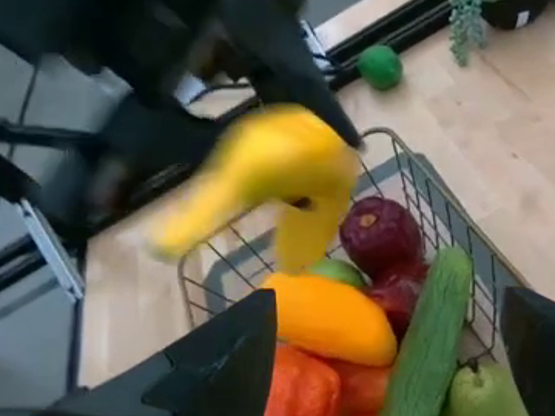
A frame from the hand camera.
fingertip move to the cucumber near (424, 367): Right by 4cm, down by 14cm, forward by 17cm.
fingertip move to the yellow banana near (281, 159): Left by 3cm, up by 1cm, forward by 8cm.
